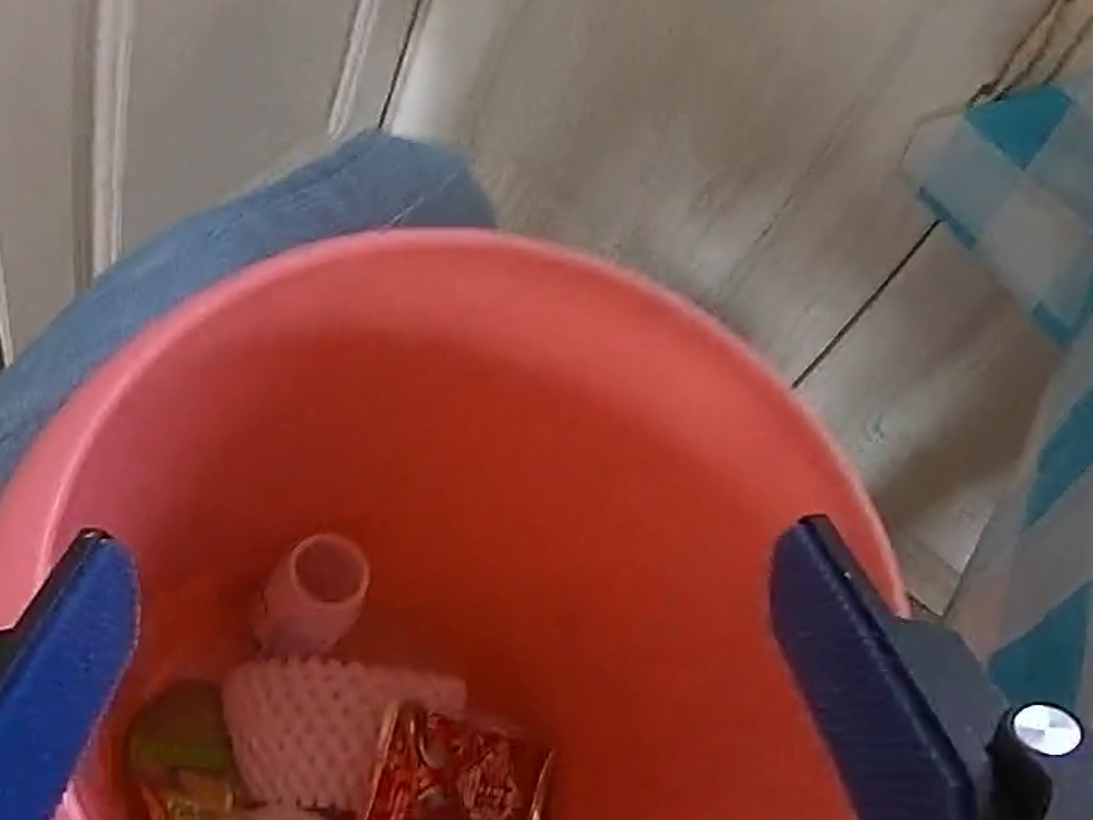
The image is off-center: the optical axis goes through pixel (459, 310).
Could you estimate the x, y, z coordinates of the small pink cup relative to the camera? I'd like them in inches, and the axes are x right, y down, z forward.
Answer: [-1.9, 4.5, 13.6]
